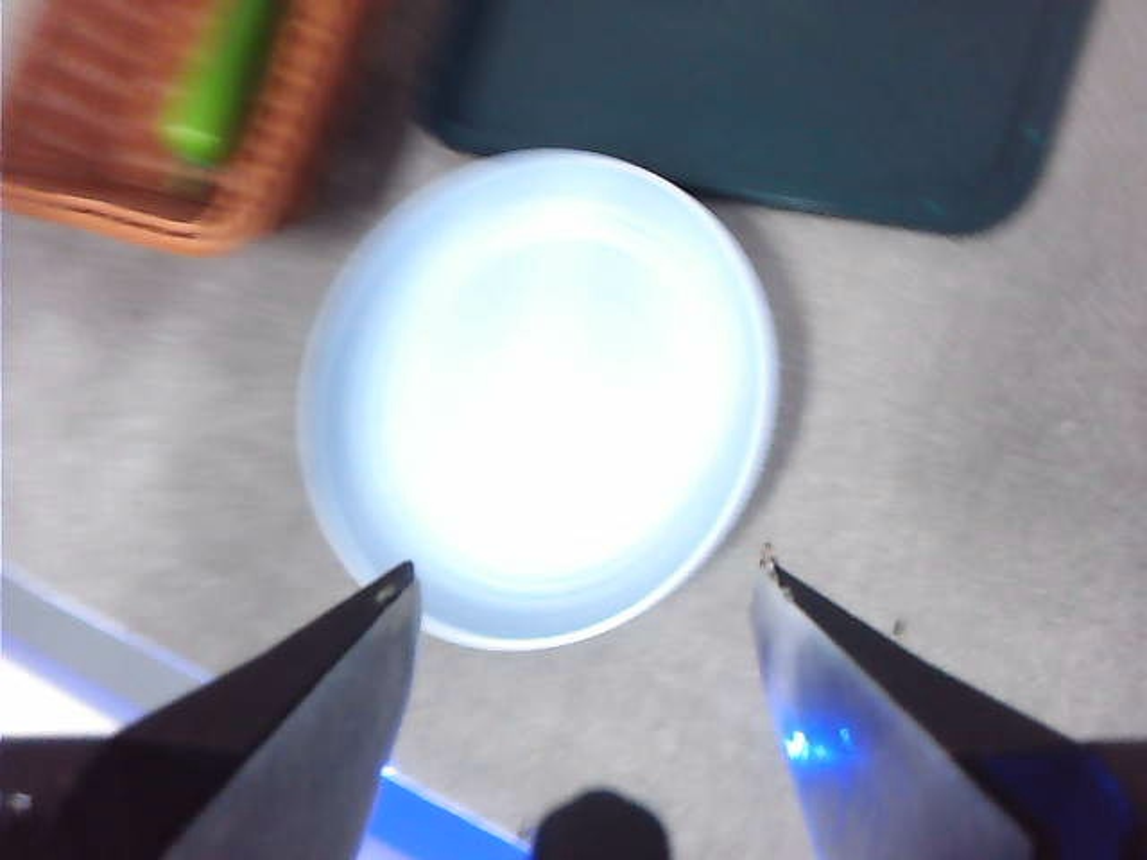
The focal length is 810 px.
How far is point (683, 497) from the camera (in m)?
0.32
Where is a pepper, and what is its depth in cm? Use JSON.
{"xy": [221, 81], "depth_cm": 38.0}
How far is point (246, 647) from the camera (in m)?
0.37
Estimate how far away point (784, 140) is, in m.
0.32
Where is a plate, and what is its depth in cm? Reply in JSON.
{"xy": [540, 396], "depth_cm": 34.2}
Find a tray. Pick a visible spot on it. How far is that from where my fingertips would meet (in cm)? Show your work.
Where the fingertips would meet: at (587, 583), depth ≈ 13.4 cm
Tray: at (771, 99), depth ≈ 32.6 cm
Ahead = object depth − fingertip depth = 32.6 − 13.4 = 19.2 cm
Right of the fingertips ≈ 7.4 cm
Down from the fingertips ≈ -15.8 cm
Distance = √(ahead² + right² + down²) = √(19.2² + 7.4² + (-15.8)²) = 25.9 cm
